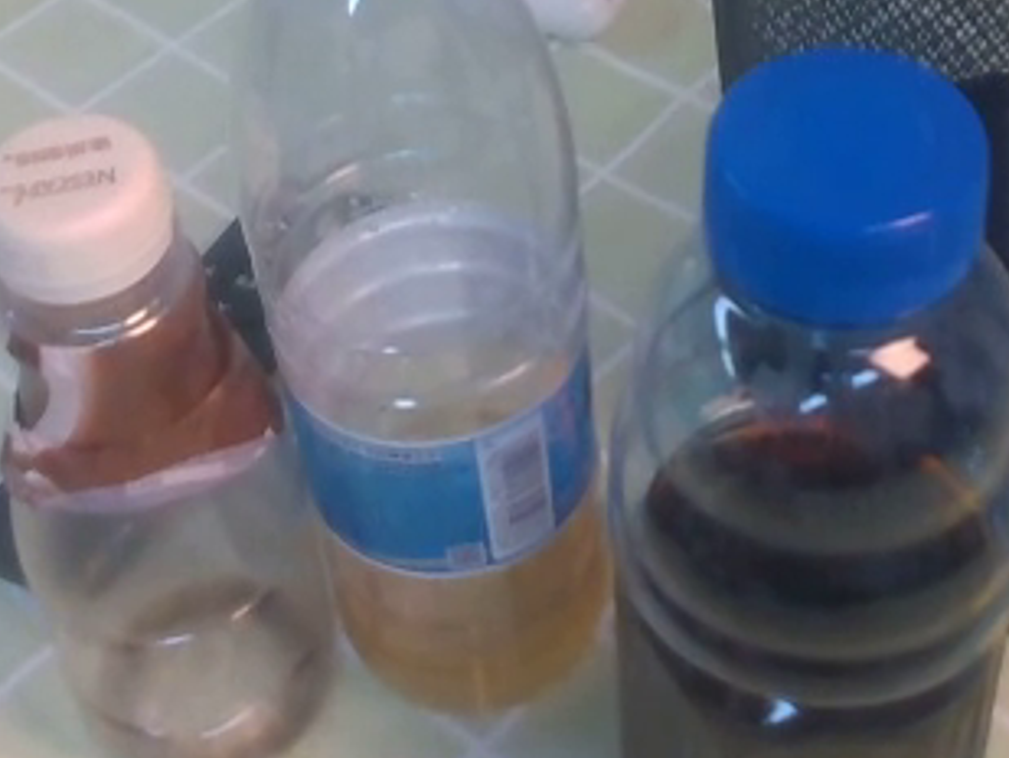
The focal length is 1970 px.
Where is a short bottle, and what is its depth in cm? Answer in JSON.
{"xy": [155, 475], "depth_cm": 36.1}
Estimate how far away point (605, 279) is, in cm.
55.2
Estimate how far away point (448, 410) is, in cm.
37.4
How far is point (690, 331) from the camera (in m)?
0.31
